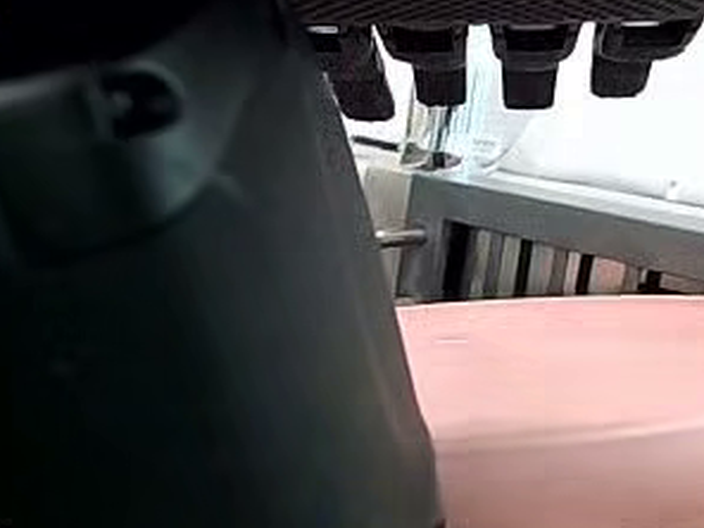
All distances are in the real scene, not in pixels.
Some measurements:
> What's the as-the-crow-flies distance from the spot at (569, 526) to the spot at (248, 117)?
Around 2.5 inches
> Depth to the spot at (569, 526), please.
Around 3.4 inches
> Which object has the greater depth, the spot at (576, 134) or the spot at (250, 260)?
The spot at (576, 134)
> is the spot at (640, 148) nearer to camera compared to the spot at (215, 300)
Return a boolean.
False
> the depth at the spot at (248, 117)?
Around 2.0 inches
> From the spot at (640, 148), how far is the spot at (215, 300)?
Around 15.5 inches
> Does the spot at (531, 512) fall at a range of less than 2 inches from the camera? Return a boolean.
False
